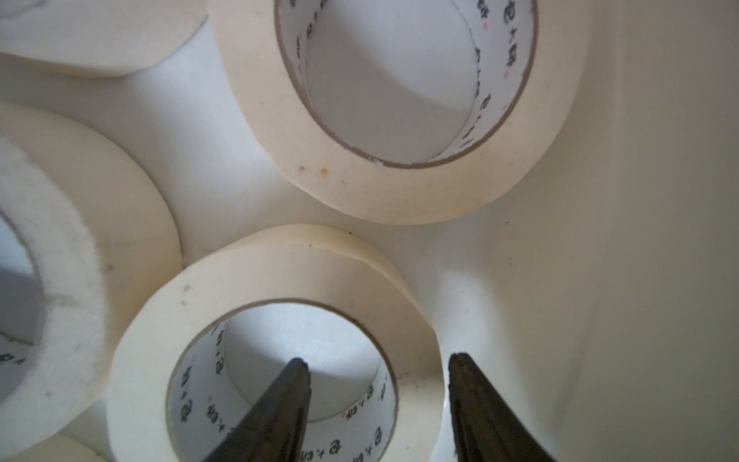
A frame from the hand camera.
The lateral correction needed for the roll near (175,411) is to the left.
